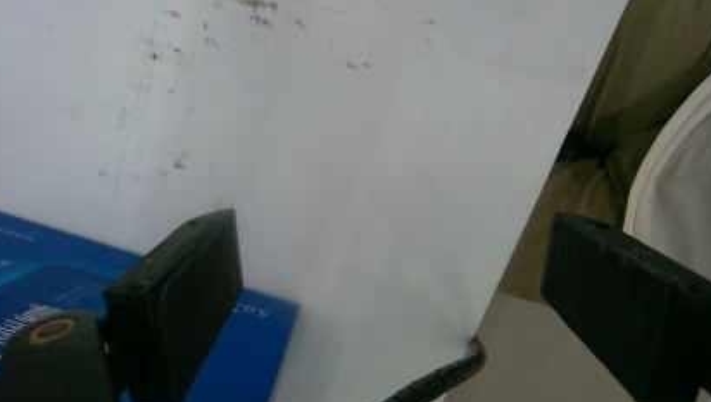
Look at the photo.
1. How far are the blue box at [40, 282] and the white sheet at [351, 169] from each other?
0.201m.
2. Of point [699, 64] and the white sheet at [351, 169], which is a longer way from the camera?
Point [699, 64].
3. distance camera point [691, 183]
0.327m.
4. Kindly provide the distance between point [413, 326] and point [218, 389].
0.158m.
5. Verify: point [413, 326] has smaller depth from the camera than the blue box at [40, 282].
No.
6. how far between point [513, 173] and point [691, 183]
0.187m.
7. Please tell me the depth of point [513, 173] as seen from the camera.
0.274m.
